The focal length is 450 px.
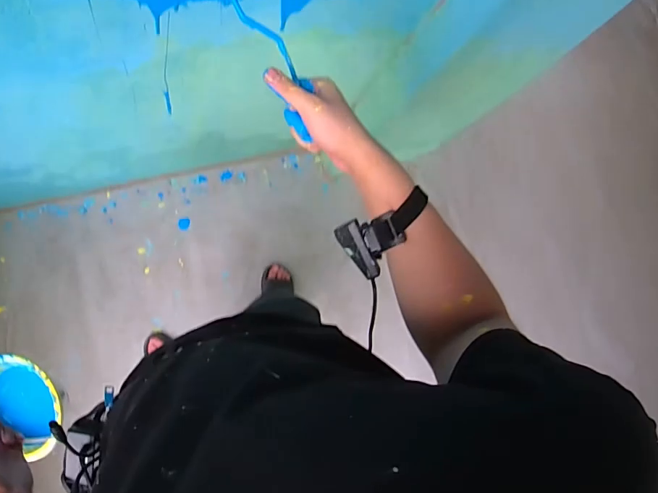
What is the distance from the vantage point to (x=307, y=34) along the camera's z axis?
32.85 inches

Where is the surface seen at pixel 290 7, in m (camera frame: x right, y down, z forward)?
(-0.056, -0.427, 0.714)

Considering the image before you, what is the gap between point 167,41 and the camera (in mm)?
691

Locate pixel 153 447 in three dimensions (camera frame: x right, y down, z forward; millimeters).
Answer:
(-127, 164, 305)

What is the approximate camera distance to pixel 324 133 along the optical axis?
0.449 meters

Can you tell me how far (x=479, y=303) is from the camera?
0.426m

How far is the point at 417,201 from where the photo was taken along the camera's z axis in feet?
1.507

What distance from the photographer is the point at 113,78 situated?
2.432 ft

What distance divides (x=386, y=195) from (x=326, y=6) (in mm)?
493

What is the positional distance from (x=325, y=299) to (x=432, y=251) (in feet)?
4.259

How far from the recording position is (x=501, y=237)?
194.5 centimetres

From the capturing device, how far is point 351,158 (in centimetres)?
45.6

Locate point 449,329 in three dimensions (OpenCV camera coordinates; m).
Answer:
(0.124, 0.086, 0.439)

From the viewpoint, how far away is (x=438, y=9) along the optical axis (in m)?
0.847
